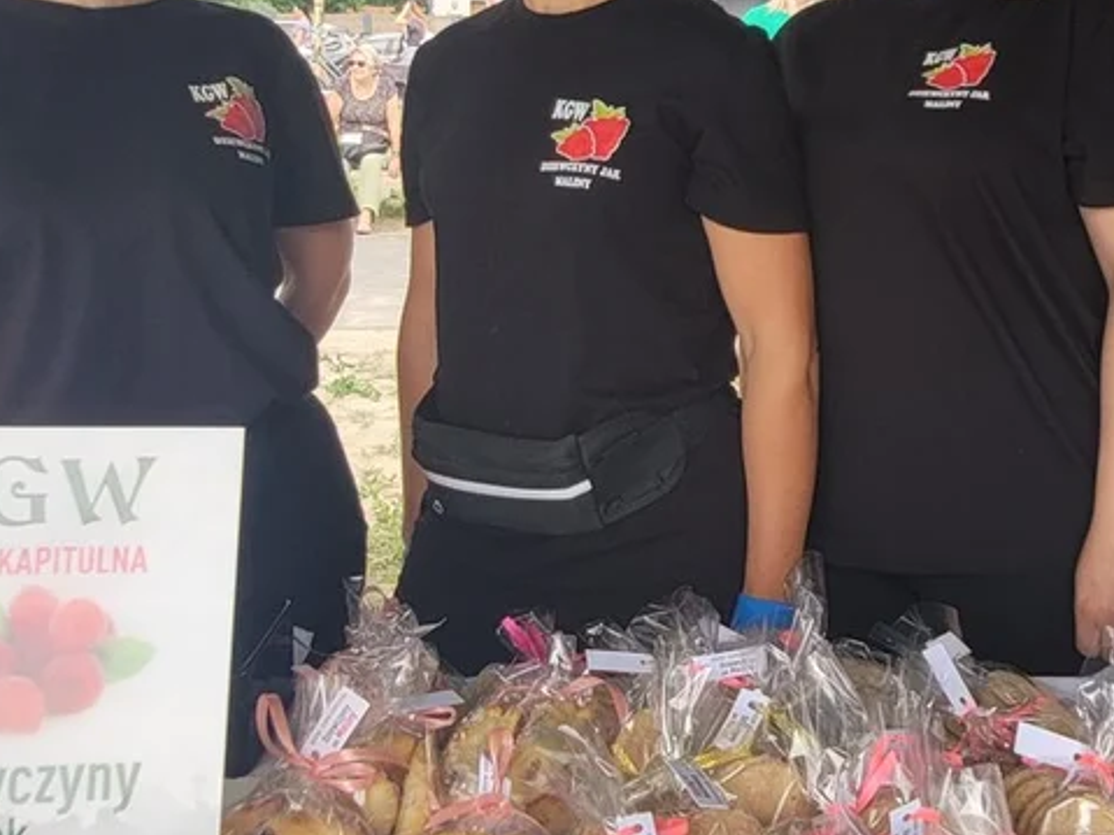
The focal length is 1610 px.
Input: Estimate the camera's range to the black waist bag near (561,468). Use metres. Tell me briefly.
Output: The z-distance from the camera to the black waist bag near (561,468) is 1.395 metres.
